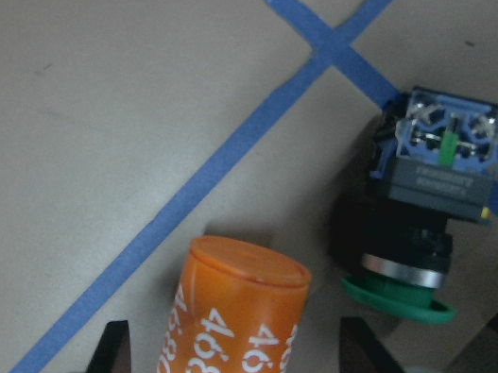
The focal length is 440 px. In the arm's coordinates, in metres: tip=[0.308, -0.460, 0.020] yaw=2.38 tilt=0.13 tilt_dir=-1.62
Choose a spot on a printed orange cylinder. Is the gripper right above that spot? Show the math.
Printed orange cylinder: pixel (243, 292)
Spot straight below the gripper: (232, 337)
Error right in the picture ≈ 0.005 m
Error up in the picture ≈ 0.021 m
Picture right, in the arm's axes = (cos(yaw), sin(yaw)) = (cos(2.38), sin(2.38)) = (-0.724, 0.690)
Picture up, in the arm's axes = (-sin(yaw), cos(yaw)) = (-0.690, -0.724)
Move = error right × picture right + error up × picture up = 0.005 × (-0.724, 0.690) + 0.021 × (-0.690, -0.724) = (-0.018, -0.012) m
Goal = tip + move = (0.308, -0.460) + (-0.018, -0.012) = (0.290, -0.472) m
Length of the move = √((-0.018)² + (-0.012)²) = 0.022 m
Lined up (within 0.02 m)? 0.022 ≥ 0.02, so no
